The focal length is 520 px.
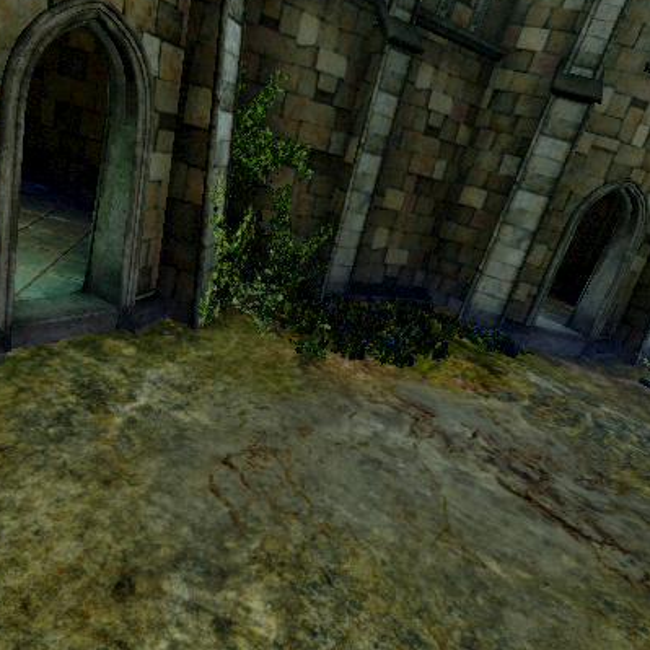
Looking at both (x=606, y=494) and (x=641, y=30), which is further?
(x=641, y=30)

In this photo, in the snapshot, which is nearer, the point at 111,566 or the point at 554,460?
the point at 111,566

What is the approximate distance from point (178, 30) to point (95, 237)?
9.93 ft

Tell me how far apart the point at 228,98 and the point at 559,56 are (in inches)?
321

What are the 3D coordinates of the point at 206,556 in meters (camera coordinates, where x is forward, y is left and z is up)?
(4.10, 0.96, -1.84)

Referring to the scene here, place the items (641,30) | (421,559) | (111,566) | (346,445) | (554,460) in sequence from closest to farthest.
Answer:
(111,566), (421,559), (346,445), (554,460), (641,30)

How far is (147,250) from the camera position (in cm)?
753

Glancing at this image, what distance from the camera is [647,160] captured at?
12.5 meters

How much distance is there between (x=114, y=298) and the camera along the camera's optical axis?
23.9ft

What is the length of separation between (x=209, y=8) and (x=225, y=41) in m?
0.47

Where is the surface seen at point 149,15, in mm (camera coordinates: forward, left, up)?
(6063, 2161, 3776)

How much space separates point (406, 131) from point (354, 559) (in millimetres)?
9362

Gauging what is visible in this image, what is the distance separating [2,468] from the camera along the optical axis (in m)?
4.20

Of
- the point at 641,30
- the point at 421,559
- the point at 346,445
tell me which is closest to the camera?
the point at 421,559

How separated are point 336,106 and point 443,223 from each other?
173 inches

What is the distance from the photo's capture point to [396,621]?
417cm

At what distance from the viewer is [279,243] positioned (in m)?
10.2

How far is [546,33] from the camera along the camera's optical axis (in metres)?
11.8

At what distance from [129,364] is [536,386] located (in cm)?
728

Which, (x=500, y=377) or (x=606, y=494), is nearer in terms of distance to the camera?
(x=606, y=494)

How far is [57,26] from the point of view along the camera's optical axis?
5.12 m

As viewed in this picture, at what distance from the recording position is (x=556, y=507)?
6.41 m

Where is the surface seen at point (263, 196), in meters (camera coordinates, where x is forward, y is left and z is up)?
(9.94, 1.24, 2.49)
